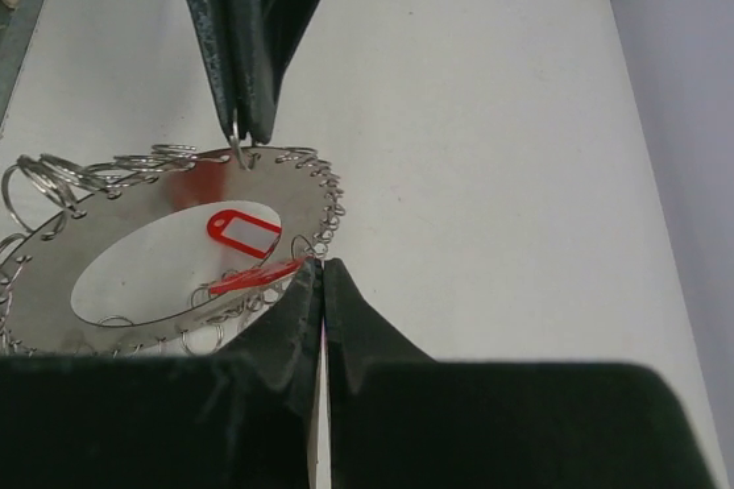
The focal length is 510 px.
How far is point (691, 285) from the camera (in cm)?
61.1
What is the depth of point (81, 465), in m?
0.030
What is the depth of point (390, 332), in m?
0.093
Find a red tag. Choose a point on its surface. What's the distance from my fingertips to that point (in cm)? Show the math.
Where the fingertips would meet: at (323, 270), depth: about 14.9 cm
Red tag: at (219, 222), depth: about 29.5 cm
Ahead = object depth - fingertip depth = 29.5 - 14.9 = 14.6 cm
Right of the fingertips: about -6.1 cm
Down from the fingertips: about -1.0 cm
Straight-line distance = sqrt(ahead^2 + right^2 + down^2) = sqrt(14.6^2 + (-6.1)^2 + (-1.0)^2) = 15.9 cm
